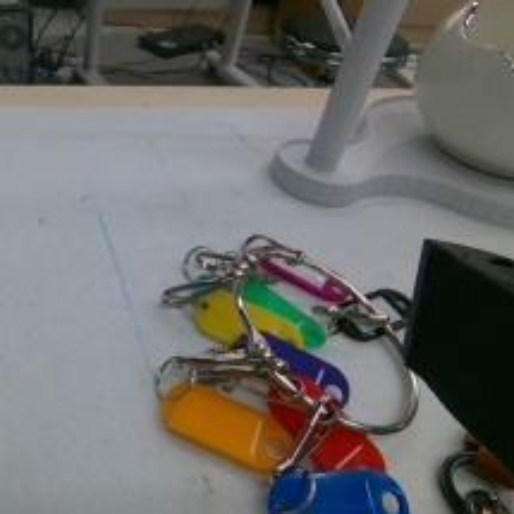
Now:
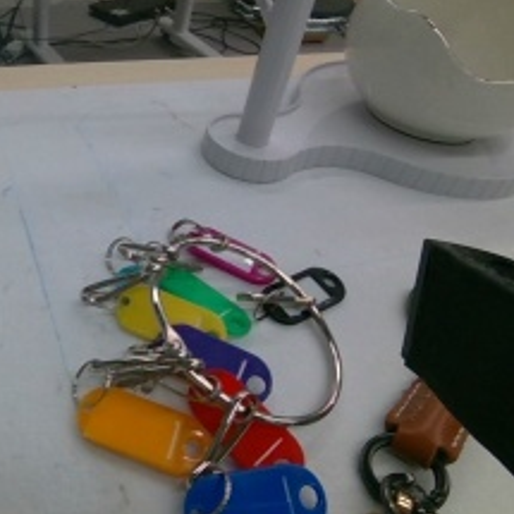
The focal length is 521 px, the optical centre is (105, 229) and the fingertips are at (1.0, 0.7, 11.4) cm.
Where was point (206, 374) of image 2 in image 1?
[290, 376]
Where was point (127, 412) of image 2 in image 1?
[210, 407]
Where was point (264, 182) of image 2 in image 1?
[332, 206]
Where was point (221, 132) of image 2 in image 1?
[290, 155]
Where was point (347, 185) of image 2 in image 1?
[415, 214]
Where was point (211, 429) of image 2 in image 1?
[292, 430]
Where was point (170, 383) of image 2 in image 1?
[252, 384]
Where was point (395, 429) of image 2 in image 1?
[476, 448]
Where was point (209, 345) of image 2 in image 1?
[288, 352]
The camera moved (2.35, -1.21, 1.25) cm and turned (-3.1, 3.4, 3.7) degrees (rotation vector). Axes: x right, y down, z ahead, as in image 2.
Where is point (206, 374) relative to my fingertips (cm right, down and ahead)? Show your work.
In image 1: (290, 376)
Lens distortion: small
With the camera's turn undone = (290, 376) rotated by (3.1, -3.4, -3.7) degrees = (262, 333)
Shift in x = 262 - 206 = 56 px
Pixels from centre = 262 - 105 = 157 px
Depth = (focal length * move right - pixels from centre * move ahead) / shift = (521 * 2.35 - 157 * 1.25) / 56 = (1224.35 - 196.25) / 56 = 1028.1 / 56 = 18.4 cm
Right of the camera = (x - centre x) * depth / focal length = (206 - 105) * 18.4 / 521 = 3.6 cm
Down from the camera = (y - centre y) * depth / focal length = (374 - 229) * 18.4 / 521 = 5.1 cm
Offset = (right, down, depth) - fingertips = (3.6, 5.1, 18.4) - (1.0, 0.7, 11.4) = (2.6, 4.4, 7.0) cm
Would closing now pinch that exact spot? no
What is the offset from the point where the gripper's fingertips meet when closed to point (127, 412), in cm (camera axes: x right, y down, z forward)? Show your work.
In image 1: (210, 407)
Lens distortion: small
With the camera's turn undone = (210, 407) rotated by (3.1, -3.4, -3.7) degrees = (187, 368)
Shift in x = 187 - 127 = 60 px
Pixels from centre = 187 - 105 = 82 px
Depth = (focal length * move right - pixels from centre * move ahead) / shift = (521 * 2.35 - 82 * 1.25) / 60 = (1224.35 - 102.5) / 60 = 1121.85 / 60 = 18.7 cm
Right of the camera = (x - centre x) * depth / focal length = (127 - 105) * 18.7 / 521 = 0.8 cm
Down from the camera = (y - centre y) * depth / focal length = (412 - 229) * 18.7 / 521 = 6.6 cm
Offset = (right, down, depth) - fingertips = (0.8, 6.6, 18.7) - (1.0, 0.7, 11.4) = (-0.2, 5.9, 7.3) cm
Would closing now pinch that exact spot? no
